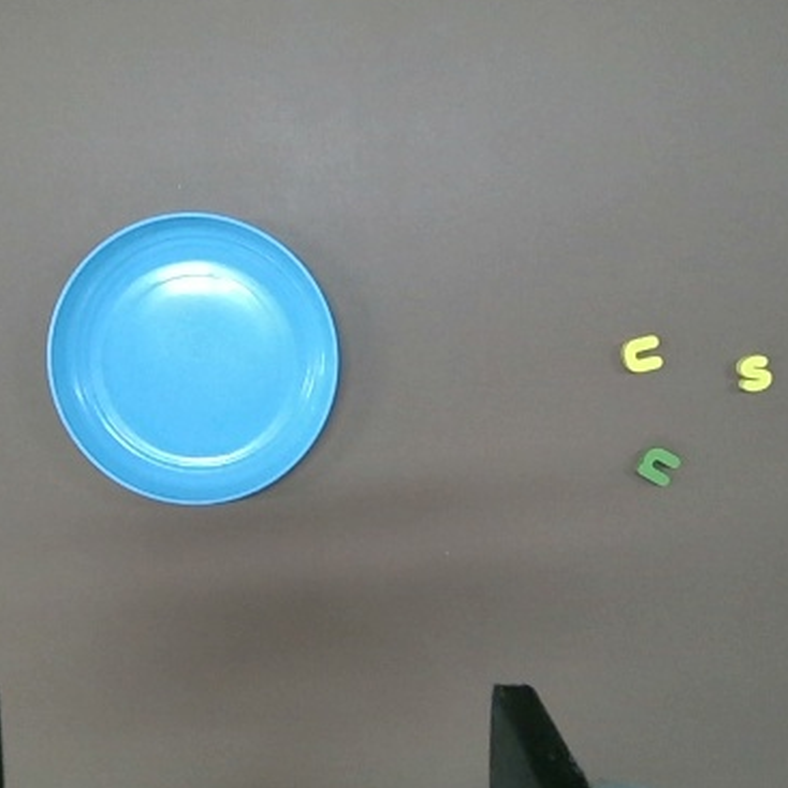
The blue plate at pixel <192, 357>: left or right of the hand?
Left
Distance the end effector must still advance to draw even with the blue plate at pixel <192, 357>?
About 0.421 m
